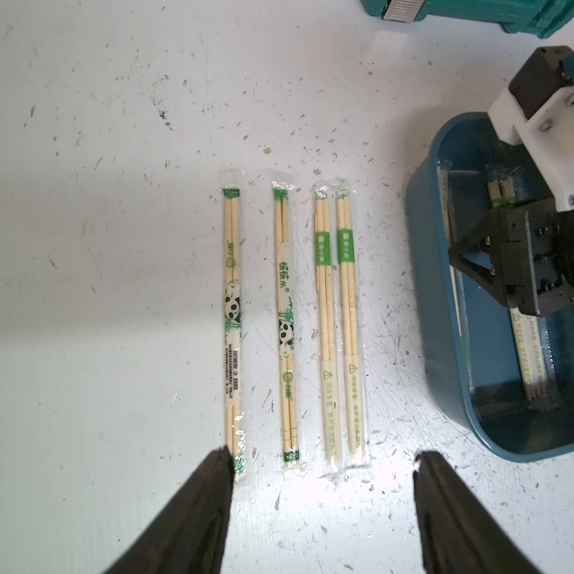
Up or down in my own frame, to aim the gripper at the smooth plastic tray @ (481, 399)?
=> It's down.
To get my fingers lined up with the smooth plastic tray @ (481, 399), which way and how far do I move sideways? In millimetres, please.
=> Close to 139 mm to the right.
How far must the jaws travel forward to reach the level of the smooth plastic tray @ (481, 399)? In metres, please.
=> Still 0.151 m.
